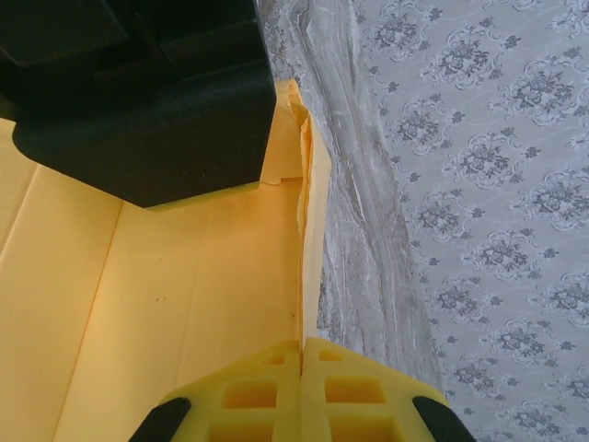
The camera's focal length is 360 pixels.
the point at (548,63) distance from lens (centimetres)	36
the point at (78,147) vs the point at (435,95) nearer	point at (78,147)
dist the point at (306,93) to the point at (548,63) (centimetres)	25
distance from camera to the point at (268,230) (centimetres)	13
